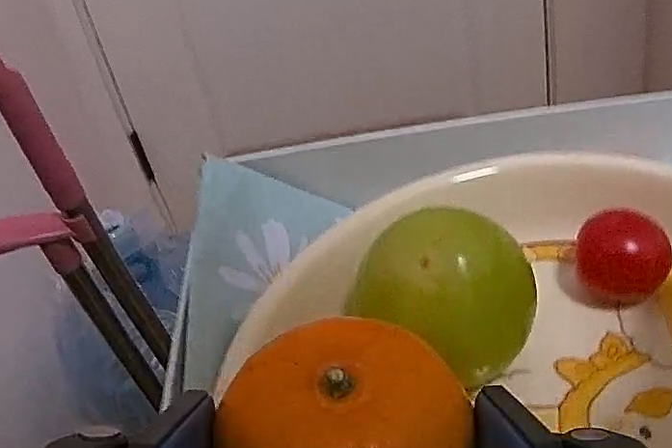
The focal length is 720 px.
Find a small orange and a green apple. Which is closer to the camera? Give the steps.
Small orange: pixel (345, 425), depth ≈ 12.8 cm
Green apple: pixel (442, 272), depth ≈ 19.2 cm
Compare the depths: 12.8 < 19.2
Closer to the camera: small orange
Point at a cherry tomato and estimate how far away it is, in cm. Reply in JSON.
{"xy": [624, 255], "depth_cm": 21.8}
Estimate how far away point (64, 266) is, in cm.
42.9
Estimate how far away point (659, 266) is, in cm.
21.9
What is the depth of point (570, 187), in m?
0.247
